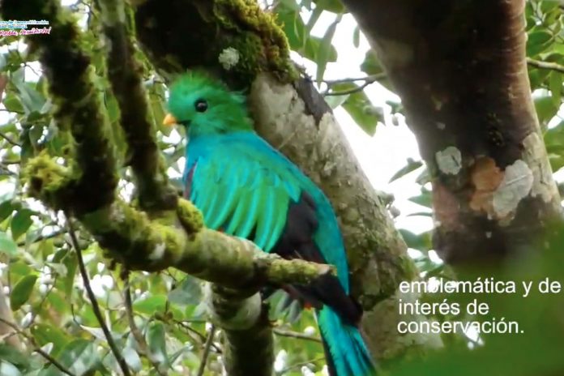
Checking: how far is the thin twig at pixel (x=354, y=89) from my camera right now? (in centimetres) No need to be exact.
127
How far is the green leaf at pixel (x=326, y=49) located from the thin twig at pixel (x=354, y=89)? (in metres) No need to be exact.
0.09
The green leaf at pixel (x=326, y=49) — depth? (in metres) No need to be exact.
1.19
